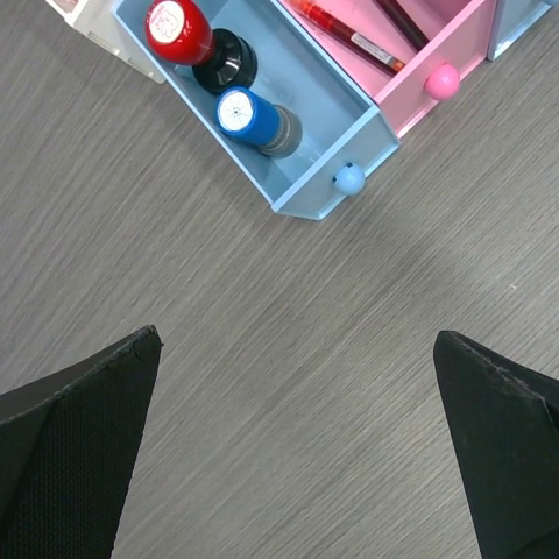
### How far should you strafe to line up with the red-capped, in metres? No need to be exact. Use signs: + is right.
-0.07

### What is the depth gap between the gripper fingertips and the red-capped, along the approach direction only, in metres? No need to be exact.
0.19

